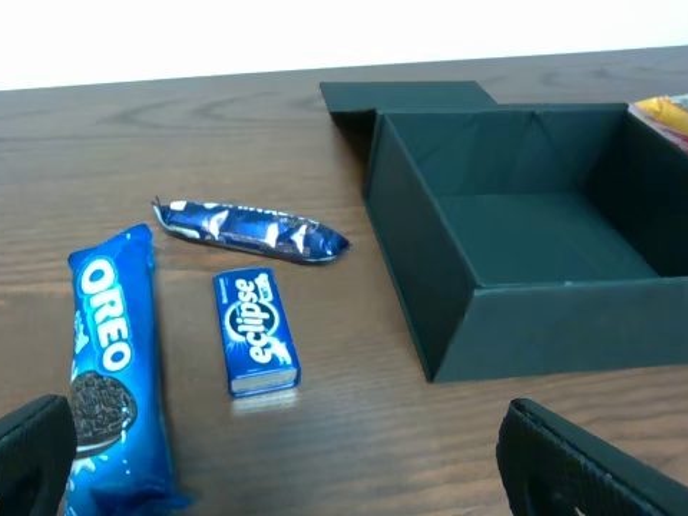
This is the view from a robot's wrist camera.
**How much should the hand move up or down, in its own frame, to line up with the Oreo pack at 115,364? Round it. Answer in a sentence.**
You'd move 7 cm down.

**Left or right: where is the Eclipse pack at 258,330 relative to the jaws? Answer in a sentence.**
It's left for the Eclipse pack at 258,330.

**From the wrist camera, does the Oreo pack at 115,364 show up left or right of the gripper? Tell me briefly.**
Left, judging by the image.

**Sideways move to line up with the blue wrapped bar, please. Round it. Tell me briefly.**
Close to 2 cm left.

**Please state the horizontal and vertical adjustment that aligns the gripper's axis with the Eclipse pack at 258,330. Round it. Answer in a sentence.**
Move 1 cm left and 8 cm down.

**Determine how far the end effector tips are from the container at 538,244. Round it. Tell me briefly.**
roughly 33 cm

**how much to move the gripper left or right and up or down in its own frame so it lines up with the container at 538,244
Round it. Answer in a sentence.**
Move 20 cm right and 7 cm down.

